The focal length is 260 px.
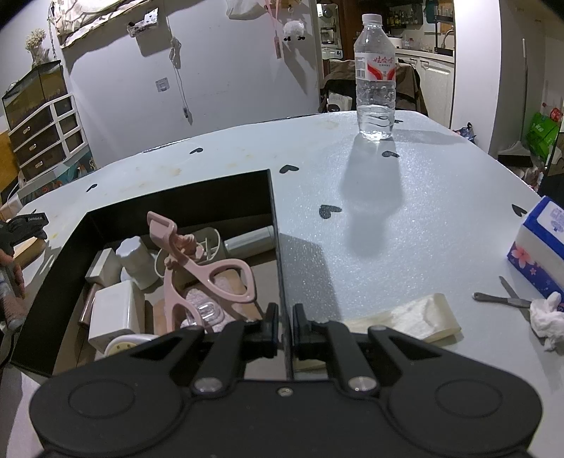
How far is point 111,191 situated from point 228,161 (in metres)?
0.237

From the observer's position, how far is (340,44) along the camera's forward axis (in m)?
2.413

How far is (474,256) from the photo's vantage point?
19.9 centimetres

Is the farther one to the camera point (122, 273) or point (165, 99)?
point (165, 99)

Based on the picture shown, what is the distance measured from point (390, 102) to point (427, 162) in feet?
0.408

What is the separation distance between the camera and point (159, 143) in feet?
3.371

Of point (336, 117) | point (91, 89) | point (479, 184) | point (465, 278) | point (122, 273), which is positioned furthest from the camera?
point (91, 89)

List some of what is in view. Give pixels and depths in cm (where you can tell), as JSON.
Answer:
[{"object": "pink eyelash curler", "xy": [208, 271], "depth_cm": 16.8}, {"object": "crumpled tissue", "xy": [548, 317]}, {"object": "water bottle", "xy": [375, 81]}, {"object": "white jar", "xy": [136, 259], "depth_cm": 20.5}, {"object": "tissue pack", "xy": [541, 243]}, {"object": "white case", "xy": [113, 312], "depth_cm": 16.2}]

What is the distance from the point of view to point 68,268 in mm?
173

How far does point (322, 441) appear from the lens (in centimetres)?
3.8

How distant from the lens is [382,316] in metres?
0.170

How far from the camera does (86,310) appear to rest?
17.5 centimetres

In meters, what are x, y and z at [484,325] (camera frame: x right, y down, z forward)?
(0.148, 0.061, 0.149)

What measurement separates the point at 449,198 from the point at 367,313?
192 millimetres

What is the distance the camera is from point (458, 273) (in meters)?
0.189

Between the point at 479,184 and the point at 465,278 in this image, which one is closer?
the point at 465,278

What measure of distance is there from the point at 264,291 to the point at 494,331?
0.605 ft

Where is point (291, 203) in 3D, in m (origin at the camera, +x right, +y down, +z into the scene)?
(0.004, -0.045, 0.287)
